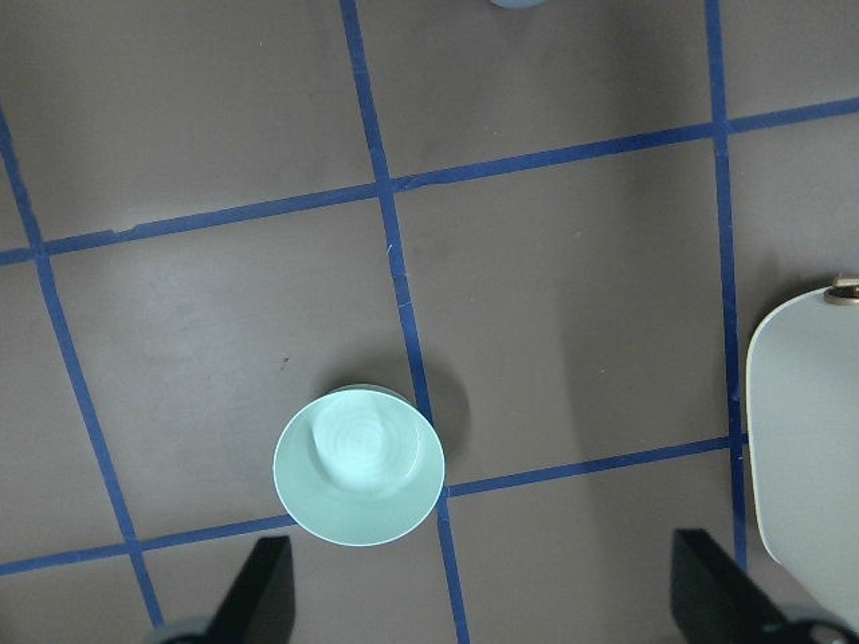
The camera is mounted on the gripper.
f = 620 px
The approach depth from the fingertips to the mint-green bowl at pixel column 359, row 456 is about 308 millimeters.
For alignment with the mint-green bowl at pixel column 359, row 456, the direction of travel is left.
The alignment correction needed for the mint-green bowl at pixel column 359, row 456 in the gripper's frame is 69 millimeters to the left and 80 millimeters down.
